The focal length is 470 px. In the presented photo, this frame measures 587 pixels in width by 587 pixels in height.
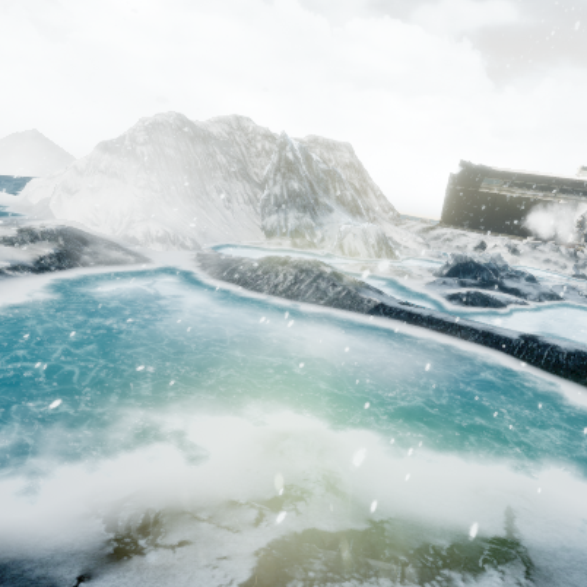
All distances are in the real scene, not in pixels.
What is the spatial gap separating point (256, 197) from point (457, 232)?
540 inches

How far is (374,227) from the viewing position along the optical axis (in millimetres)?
21572

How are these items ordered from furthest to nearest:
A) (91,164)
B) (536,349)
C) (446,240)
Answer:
(446,240) > (91,164) > (536,349)

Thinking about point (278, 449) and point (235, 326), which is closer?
point (278, 449)

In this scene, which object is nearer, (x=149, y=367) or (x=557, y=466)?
(x=557, y=466)

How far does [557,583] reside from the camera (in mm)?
3806

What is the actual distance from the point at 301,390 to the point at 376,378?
5.34ft

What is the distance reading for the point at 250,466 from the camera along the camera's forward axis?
5.38 meters

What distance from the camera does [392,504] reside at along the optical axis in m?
4.88

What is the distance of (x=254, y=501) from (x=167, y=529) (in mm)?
852

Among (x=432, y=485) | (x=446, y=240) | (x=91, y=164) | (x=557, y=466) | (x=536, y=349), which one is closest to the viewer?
(x=432, y=485)

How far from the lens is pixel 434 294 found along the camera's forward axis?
15050 mm

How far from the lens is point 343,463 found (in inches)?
220

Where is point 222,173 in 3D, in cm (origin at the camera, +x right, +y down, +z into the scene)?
(-341, -596, 2364)

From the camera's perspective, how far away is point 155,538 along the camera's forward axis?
413 centimetres

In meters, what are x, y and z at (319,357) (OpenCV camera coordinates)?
(0.55, 1.29, 9.48)

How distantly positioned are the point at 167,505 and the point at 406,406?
4364 mm

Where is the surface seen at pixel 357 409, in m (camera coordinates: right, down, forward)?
(1.03, 1.85, 7.38)

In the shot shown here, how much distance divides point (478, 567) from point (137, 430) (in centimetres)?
430

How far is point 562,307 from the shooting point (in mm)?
16014

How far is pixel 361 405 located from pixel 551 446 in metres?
2.96

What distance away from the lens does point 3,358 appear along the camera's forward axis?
8080mm
